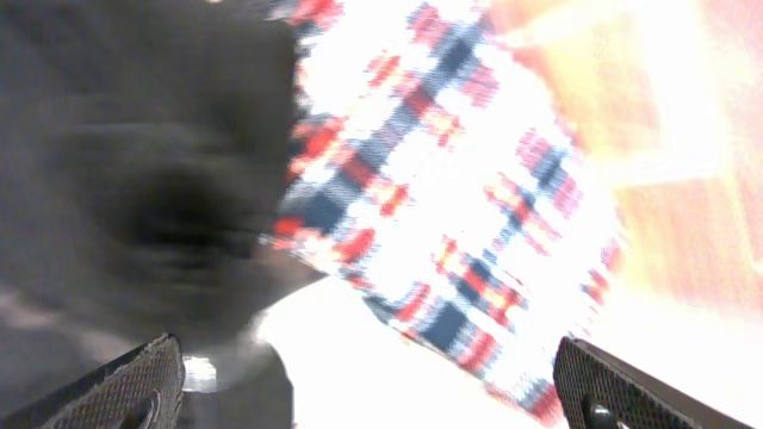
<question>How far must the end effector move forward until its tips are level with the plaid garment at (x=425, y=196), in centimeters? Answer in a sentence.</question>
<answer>The plaid garment at (x=425, y=196) lies ahead of the gripper tips, along the gripper axis, by 8.0cm.</answer>
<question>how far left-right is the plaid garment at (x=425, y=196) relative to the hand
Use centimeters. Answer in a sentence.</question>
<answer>Relative to the jaws, the side-to-side position of the plaid garment at (x=425, y=196) is 1.9cm right.</answer>
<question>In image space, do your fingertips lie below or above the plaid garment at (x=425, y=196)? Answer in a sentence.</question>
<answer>The fingertips appear below the plaid garment at (x=425, y=196) in the photo.</answer>
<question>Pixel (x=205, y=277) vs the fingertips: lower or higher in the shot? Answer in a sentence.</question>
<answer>Pixel (x=205, y=277) is higher in the shot.</answer>
